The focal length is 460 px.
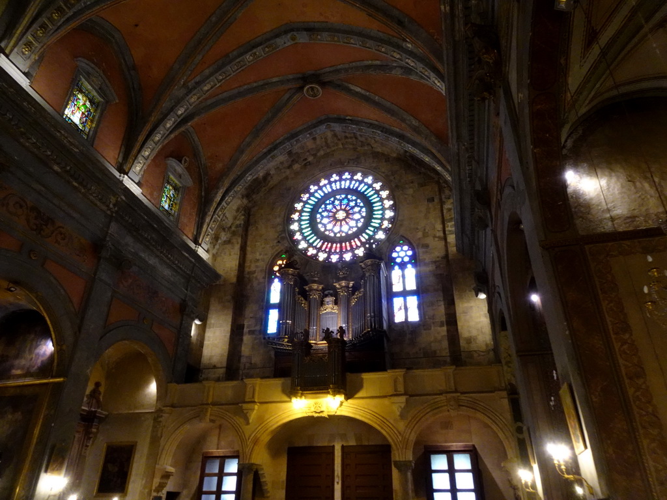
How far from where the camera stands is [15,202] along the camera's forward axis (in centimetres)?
885

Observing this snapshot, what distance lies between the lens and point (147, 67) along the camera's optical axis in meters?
12.0

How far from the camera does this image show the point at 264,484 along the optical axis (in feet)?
39.7

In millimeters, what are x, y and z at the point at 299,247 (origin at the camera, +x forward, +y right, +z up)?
(16266, -1202, 103)

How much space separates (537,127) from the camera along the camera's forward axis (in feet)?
16.6

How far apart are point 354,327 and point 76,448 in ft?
26.9

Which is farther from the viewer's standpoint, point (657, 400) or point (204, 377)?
point (204, 377)

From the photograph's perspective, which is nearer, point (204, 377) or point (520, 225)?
point (520, 225)

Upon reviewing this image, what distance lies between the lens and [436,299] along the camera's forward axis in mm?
13859

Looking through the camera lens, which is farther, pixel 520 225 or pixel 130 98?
pixel 130 98

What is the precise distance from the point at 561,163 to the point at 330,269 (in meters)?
11.0

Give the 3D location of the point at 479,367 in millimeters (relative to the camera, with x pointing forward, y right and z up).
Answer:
(10984, 3470, -2790)

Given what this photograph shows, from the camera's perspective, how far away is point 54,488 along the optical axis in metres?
8.98

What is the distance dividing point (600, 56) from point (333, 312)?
9.86 m

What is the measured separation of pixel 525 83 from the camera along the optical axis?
499 centimetres

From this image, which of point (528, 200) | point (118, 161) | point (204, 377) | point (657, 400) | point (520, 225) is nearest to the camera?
point (657, 400)

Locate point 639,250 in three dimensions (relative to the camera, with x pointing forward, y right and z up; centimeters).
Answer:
(468, 310, -1)

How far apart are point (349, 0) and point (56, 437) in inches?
441

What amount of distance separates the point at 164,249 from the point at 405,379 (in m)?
7.53

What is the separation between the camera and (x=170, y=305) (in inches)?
535

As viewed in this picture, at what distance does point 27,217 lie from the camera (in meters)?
9.08

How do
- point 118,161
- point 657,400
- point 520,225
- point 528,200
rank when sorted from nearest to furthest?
point 657,400
point 528,200
point 520,225
point 118,161

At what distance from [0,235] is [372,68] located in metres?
9.64
